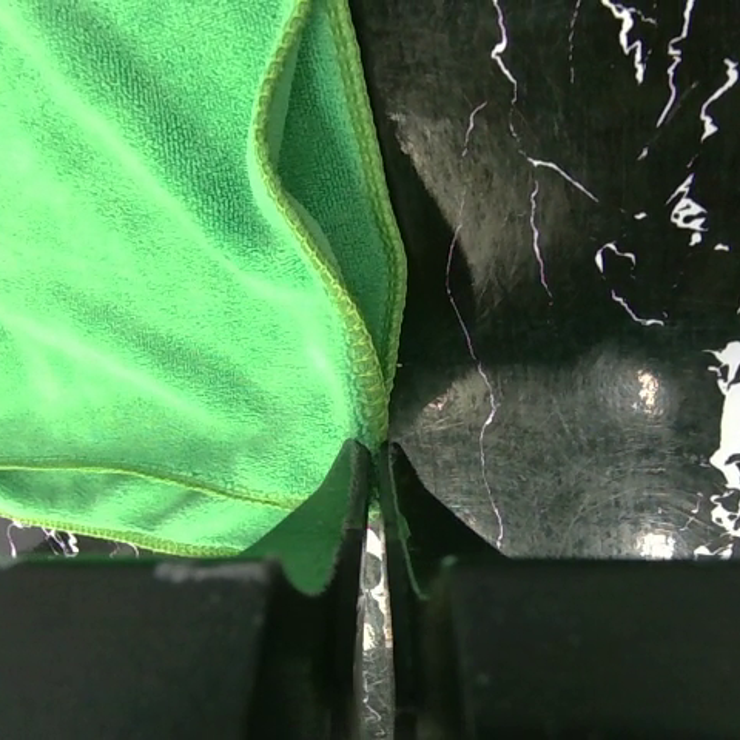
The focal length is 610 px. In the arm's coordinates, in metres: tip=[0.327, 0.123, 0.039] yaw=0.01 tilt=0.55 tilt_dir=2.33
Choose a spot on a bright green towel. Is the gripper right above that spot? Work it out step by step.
Bright green towel: pixel (144, 261)
Spot straight below the gripper: (415, 399)
Gap right in the image ≈ -0.083 m
Gap up in the image ≈ 0.035 m
Image right, in the arm's axes = (cos(yaw), sin(yaw)) = (cos(0.01), sin(0.01)) = (1.000, 0.010)
Image up, in the arm's axes = (-sin(yaw), cos(yaw)) = (-0.010, 1.000)
Move = gap right * image right + gap up * image up = -0.083 * (1.000, 0.010) + 0.035 * (-0.010, 1.000) = (-0.083, 0.034) m
New position = tip + move = (0.327, 0.123) + (-0.083, 0.034) = (0.244, 0.157) m
Length of the move = sqrt((-0.083)^2 + 0.034^2) = 0.090 m
Lined up (within 0.02 m)? 0.090 >= 0.02, so no
